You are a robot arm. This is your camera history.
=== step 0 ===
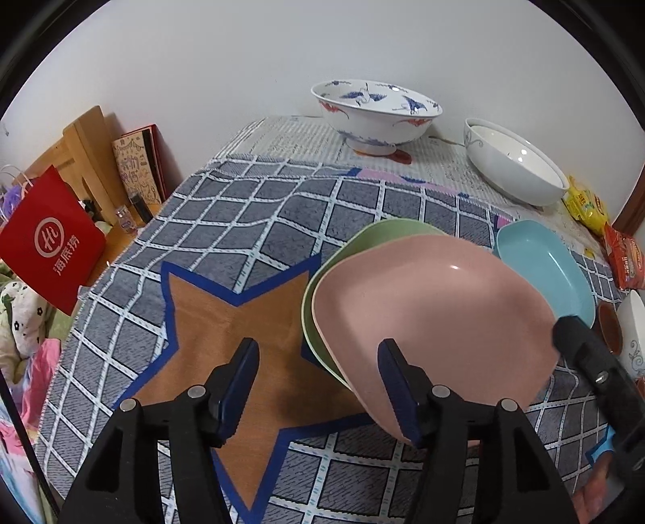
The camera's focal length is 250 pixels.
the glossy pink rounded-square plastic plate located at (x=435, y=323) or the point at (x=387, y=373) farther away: the glossy pink rounded-square plastic plate located at (x=435, y=323)
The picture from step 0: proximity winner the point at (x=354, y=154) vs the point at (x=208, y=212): the point at (x=208, y=212)
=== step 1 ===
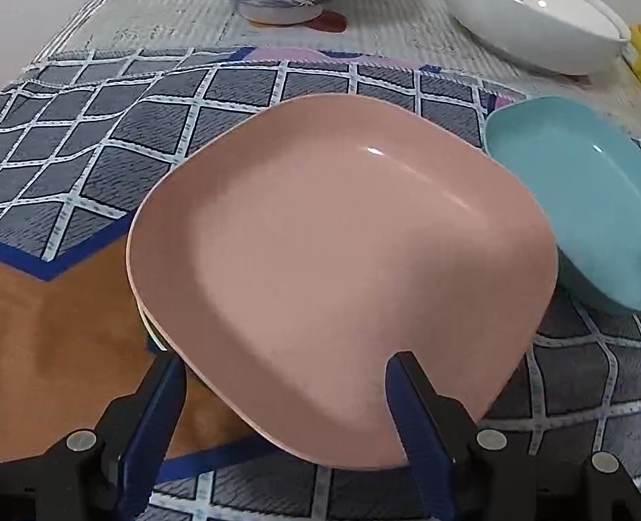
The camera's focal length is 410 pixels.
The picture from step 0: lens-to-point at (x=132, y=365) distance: 13.2 centimeters
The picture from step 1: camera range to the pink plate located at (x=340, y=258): 16.0 centimeters
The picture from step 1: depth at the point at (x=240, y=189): 16.9 centimeters
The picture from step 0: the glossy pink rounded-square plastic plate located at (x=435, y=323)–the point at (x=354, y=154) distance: 25.4 centimeters
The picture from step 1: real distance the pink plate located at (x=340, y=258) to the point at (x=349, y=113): 7.1 centimeters
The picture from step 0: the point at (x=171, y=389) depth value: 13.0 centimeters
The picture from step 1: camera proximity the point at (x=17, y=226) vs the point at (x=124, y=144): the point at (x=17, y=226)
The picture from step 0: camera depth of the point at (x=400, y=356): 9.4 centimeters
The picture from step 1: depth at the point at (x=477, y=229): 16.5 centimeters
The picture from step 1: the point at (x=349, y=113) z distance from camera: 18.2 centimeters
